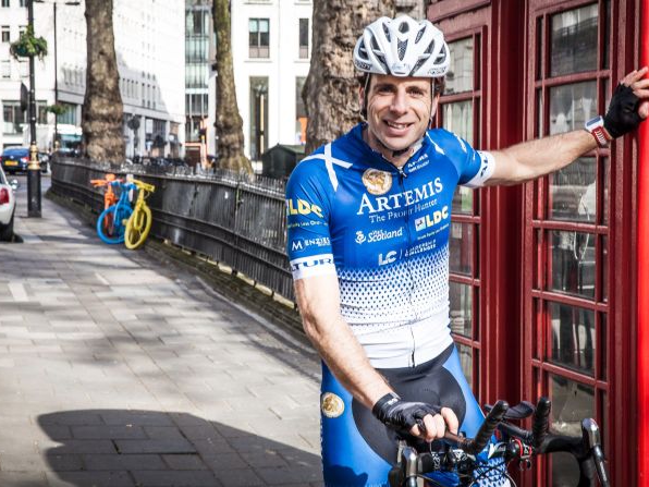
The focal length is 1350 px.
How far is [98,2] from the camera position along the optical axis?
35445mm

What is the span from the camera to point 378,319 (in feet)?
12.2

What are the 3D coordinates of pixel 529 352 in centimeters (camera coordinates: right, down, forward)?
(79, 42, 522)

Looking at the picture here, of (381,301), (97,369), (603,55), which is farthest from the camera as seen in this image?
(97,369)

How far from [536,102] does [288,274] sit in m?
7.93

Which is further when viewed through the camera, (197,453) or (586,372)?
(197,453)

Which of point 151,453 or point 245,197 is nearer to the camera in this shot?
point 151,453

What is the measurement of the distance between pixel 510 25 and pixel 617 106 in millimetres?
1162

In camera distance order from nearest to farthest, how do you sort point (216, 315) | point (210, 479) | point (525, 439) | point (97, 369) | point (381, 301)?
point (525, 439), point (381, 301), point (210, 479), point (97, 369), point (216, 315)

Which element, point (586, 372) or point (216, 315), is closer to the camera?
point (586, 372)

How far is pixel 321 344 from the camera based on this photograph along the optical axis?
3.47 metres

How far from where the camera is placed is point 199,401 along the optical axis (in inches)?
354

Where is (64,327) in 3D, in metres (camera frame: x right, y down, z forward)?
(-2.39, 0.77, 12.45)

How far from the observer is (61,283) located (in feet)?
53.5

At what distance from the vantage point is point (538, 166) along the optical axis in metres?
4.13

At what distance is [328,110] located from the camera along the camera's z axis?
11.5 metres

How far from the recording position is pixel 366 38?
11.7 feet

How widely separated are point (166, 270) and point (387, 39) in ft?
49.3

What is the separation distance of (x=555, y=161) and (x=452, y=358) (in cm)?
72

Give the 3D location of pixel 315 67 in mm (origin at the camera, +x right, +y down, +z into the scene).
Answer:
(-79, -1511, 11555)

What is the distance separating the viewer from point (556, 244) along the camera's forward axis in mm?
5037

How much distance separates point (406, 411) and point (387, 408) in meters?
0.13

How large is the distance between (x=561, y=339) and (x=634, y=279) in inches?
28.4
